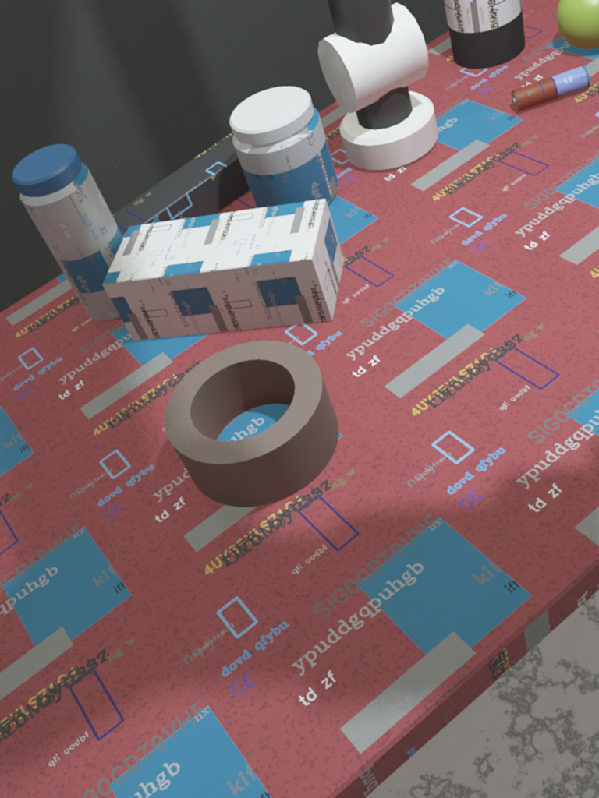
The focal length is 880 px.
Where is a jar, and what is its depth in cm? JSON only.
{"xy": [72, 221], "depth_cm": 71.4}
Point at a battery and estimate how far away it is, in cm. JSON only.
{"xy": [551, 89], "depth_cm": 83.0}
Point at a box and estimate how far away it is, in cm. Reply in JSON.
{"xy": [228, 271], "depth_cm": 69.0}
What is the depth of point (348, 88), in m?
0.788
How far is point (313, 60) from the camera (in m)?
1.257
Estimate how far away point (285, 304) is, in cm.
70.6
